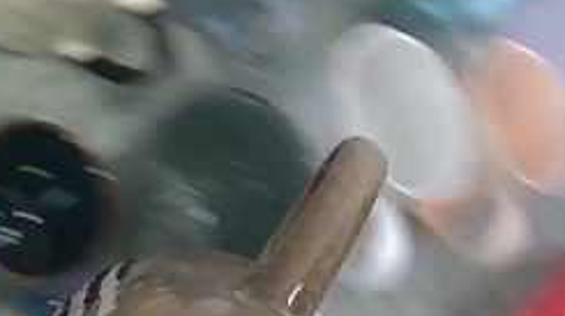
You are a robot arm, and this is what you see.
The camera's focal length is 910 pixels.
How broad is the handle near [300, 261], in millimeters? Somewhere near 11 mm.
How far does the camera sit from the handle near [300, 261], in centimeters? Around 13.0 cm.
